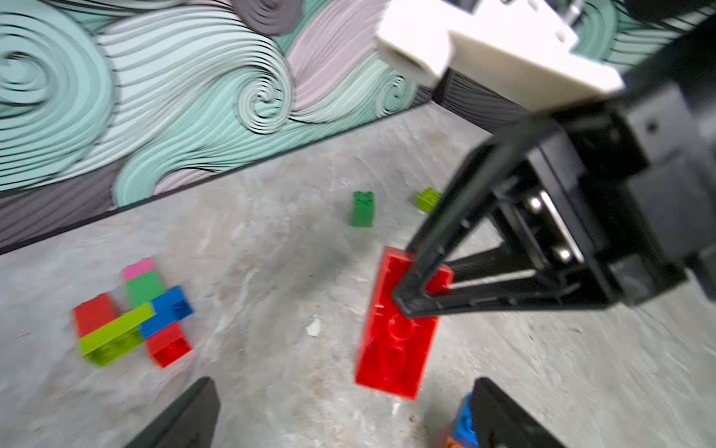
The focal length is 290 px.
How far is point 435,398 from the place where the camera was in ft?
0.990

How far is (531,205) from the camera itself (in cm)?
11.2

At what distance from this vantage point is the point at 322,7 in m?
0.504

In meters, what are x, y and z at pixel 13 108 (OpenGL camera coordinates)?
(-0.416, 0.131, -0.324)

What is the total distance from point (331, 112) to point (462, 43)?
0.557 metres

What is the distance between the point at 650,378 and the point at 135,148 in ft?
2.382

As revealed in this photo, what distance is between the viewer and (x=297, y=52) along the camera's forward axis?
0.523m

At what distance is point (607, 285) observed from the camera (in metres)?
0.111

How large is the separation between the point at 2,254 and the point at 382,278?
54.1 cm

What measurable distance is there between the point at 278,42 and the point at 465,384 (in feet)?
1.794

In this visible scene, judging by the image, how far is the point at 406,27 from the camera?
0.377 feet

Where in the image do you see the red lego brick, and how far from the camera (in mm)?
[395, 337], 148 mm

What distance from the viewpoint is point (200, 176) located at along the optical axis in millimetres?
516

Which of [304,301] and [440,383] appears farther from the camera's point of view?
[304,301]

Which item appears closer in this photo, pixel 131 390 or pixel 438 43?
pixel 438 43

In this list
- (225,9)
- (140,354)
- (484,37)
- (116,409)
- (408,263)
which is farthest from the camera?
(225,9)

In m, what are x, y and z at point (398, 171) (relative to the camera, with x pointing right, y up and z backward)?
(0.075, 0.092, -0.552)

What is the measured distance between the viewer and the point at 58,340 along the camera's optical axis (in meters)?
0.296
